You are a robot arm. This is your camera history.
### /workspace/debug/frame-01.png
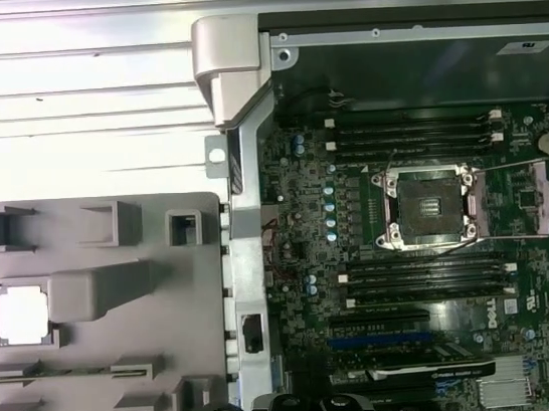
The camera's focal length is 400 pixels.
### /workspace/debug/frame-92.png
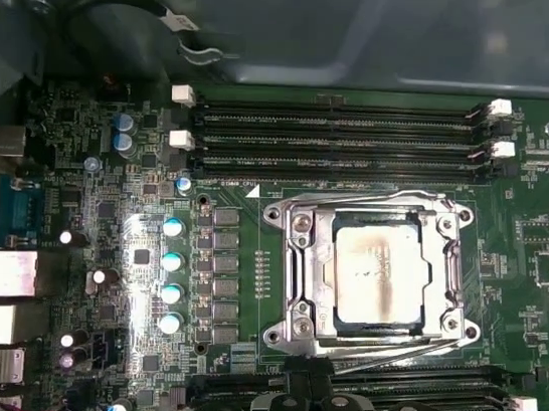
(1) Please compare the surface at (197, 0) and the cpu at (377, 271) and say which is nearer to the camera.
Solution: The surface at (197, 0)
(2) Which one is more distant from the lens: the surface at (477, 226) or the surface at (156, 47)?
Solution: The surface at (477, 226)
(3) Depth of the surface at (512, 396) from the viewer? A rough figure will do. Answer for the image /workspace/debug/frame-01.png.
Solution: 34 cm
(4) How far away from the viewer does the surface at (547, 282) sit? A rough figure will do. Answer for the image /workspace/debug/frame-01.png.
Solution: 35 cm
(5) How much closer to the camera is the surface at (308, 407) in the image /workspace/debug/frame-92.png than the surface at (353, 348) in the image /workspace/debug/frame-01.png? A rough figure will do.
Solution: 24 cm
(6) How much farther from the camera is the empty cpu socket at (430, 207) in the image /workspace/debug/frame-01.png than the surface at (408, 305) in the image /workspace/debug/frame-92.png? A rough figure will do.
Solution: 18 cm
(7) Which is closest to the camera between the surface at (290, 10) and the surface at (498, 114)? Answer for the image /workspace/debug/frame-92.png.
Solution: The surface at (290, 10)
